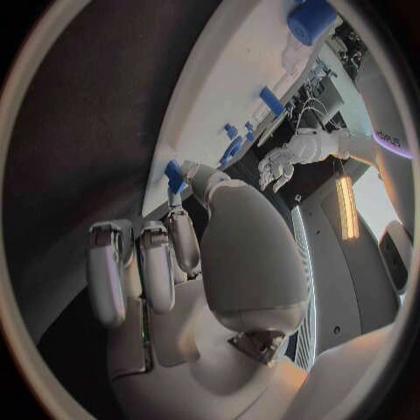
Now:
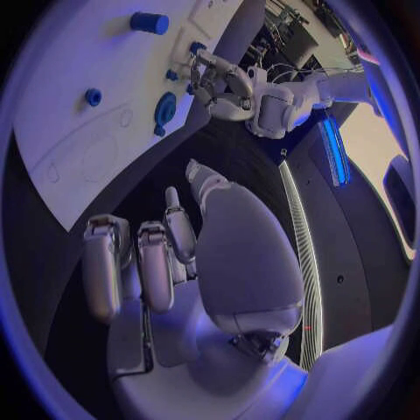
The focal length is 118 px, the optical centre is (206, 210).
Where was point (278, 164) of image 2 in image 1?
[291, 208]
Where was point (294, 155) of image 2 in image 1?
[307, 203]
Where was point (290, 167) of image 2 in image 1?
[303, 214]
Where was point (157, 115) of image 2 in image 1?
[228, 151]
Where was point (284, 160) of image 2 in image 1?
[298, 206]
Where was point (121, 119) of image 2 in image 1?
[215, 147]
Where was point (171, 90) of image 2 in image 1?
[242, 135]
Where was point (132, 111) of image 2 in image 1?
[221, 144]
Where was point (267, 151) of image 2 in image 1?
[282, 194]
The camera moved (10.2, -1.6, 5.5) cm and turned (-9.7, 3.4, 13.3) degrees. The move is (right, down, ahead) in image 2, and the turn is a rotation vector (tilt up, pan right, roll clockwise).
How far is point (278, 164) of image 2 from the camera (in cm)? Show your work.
In image 1: (291, 208)
Lens distortion: too large to triangulate
Depth ≈ 237.9 cm
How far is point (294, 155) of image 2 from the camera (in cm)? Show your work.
In image 1: (307, 203)
Lens distortion: too large to triangulate
Depth ≈ 210.0 cm
